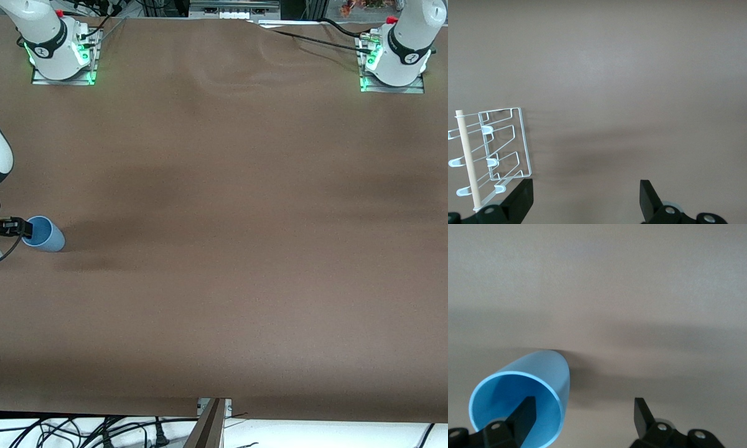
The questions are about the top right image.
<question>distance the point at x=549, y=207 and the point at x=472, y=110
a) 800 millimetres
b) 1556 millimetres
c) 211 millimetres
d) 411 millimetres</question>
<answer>d)</answer>
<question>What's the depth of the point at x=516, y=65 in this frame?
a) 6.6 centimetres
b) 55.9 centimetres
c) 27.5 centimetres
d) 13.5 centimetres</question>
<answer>b)</answer>
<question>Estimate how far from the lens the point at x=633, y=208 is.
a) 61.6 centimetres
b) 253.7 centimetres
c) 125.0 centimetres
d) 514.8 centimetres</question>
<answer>a)</answer>
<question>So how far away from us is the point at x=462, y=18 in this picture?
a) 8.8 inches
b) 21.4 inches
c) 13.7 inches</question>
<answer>b)</answer>
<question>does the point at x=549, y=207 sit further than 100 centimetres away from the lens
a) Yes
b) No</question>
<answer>b)</answer>
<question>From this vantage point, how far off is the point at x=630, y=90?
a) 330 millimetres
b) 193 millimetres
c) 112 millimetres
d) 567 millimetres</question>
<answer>d)</answer>
